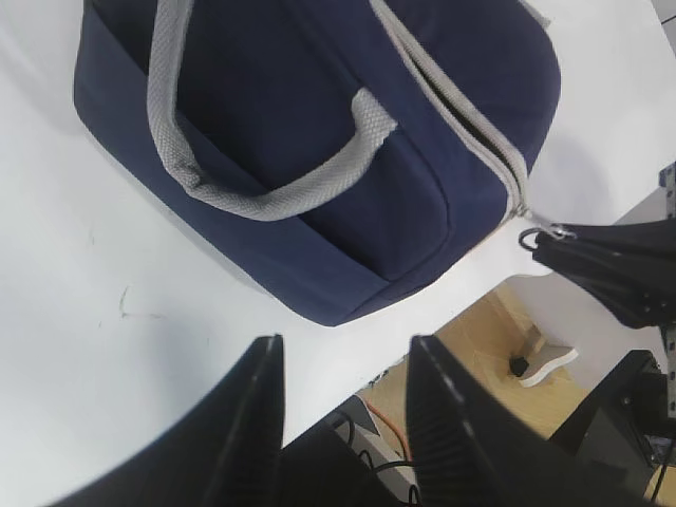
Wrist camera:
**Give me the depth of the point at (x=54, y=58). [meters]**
0.363 m

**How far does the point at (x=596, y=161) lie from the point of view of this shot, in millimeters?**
615 mm

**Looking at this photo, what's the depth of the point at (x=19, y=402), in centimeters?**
32.6 cm

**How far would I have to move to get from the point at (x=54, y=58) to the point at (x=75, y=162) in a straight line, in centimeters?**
7.4 cm

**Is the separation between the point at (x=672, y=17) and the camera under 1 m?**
yes

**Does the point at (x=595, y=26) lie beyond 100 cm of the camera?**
no

